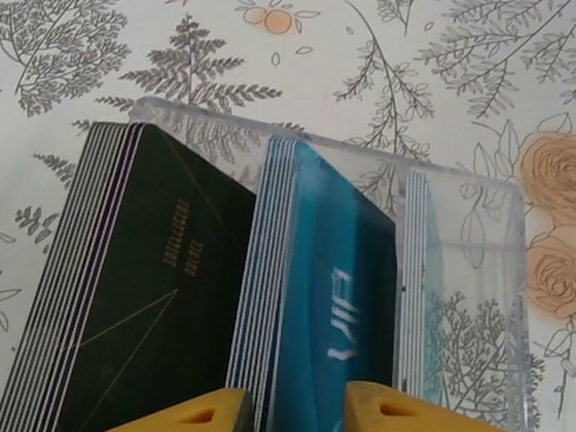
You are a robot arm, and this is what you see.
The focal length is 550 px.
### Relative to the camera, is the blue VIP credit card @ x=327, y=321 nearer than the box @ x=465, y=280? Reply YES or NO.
YES

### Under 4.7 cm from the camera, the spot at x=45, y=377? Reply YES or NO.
NO

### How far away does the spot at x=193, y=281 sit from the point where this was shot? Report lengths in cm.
approximately 11.6 cm

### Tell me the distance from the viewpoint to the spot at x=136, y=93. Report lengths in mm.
approximately 205 mm

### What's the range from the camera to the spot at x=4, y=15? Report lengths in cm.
approximately 21.7 cm

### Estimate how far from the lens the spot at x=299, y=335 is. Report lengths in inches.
approximately 4.5 in

